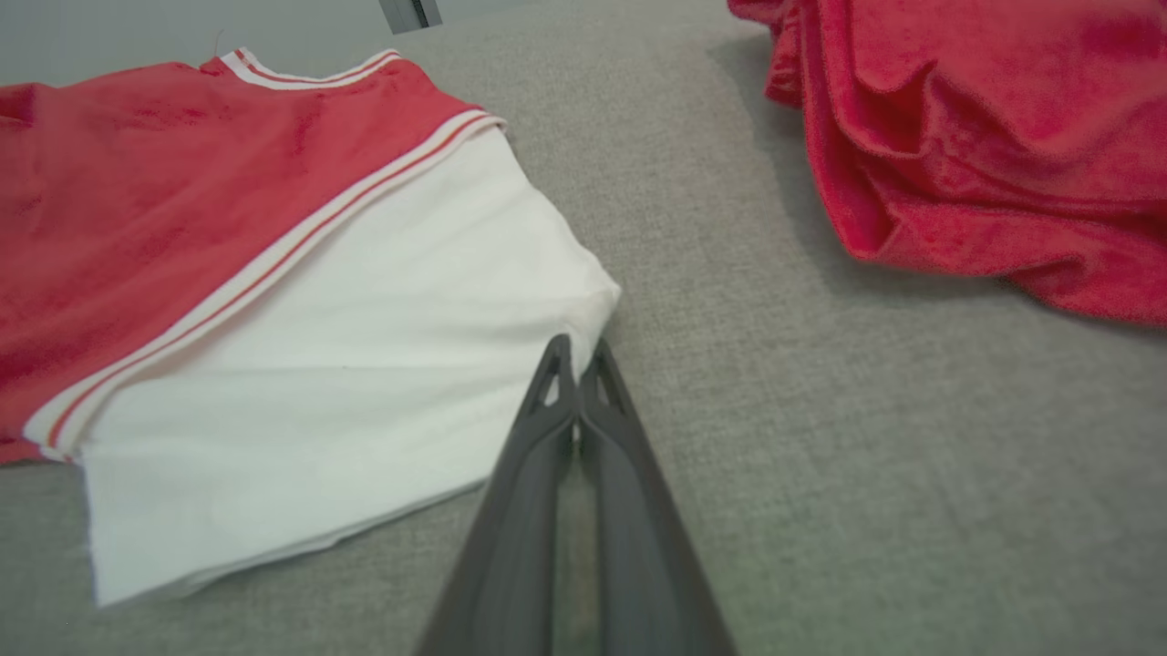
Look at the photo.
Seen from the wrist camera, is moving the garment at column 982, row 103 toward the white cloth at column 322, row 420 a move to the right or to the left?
left
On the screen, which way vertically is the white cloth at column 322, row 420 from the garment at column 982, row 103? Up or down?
down
